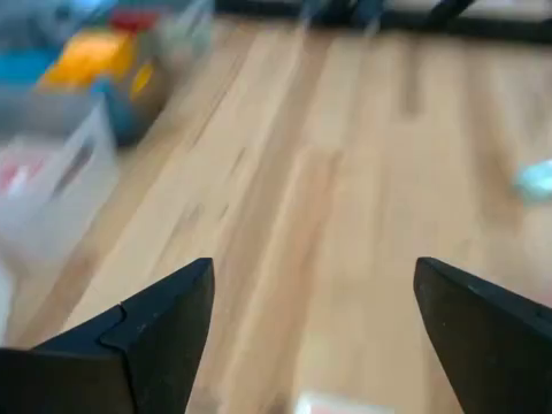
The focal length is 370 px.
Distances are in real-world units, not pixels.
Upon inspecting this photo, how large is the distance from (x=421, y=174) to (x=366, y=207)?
3.10 inches

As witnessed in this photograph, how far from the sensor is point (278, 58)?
552 mm

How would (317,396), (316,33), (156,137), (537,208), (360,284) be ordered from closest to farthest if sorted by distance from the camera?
1. (317,396)
2. (360,284)
3. (537,208)
4. (156,137)
5. (316,33)

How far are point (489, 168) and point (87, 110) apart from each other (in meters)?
0.404

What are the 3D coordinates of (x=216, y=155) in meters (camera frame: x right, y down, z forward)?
(-0.064, -0.055, 0.408)

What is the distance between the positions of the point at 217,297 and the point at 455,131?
32.9 centimetres

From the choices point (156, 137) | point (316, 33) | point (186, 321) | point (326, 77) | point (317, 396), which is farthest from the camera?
point (316, 33)

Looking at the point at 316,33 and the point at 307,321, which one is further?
the point at 316,33

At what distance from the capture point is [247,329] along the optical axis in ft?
0.908

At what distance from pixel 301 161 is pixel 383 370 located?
0.222m

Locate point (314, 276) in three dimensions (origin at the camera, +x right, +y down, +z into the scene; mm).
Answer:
(32, 57, 305)

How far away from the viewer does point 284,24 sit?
0.626 meters

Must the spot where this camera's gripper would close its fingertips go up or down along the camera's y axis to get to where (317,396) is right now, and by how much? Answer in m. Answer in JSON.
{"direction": "down", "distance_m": 0.106}

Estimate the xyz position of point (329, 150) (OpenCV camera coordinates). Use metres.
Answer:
(0.059, -0.063, 0.411)

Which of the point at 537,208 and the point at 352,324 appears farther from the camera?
the point at 537,208

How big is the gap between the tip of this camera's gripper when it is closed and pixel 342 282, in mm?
201

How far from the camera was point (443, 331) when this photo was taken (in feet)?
0.296

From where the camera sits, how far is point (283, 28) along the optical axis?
617 mm

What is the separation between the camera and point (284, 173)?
0.387 m

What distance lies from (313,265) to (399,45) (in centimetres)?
42.9

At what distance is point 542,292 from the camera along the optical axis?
289 millimetres

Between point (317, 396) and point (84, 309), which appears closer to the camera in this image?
point (317, 396)

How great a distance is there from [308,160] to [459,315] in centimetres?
32.6

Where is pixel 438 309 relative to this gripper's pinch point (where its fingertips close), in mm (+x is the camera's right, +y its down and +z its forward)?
(28, 6, -17)

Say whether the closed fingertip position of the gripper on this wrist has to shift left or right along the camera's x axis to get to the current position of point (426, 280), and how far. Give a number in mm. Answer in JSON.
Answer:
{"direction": "right", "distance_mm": 27}

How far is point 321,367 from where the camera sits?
0.844ft

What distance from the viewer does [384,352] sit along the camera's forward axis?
0.262 m
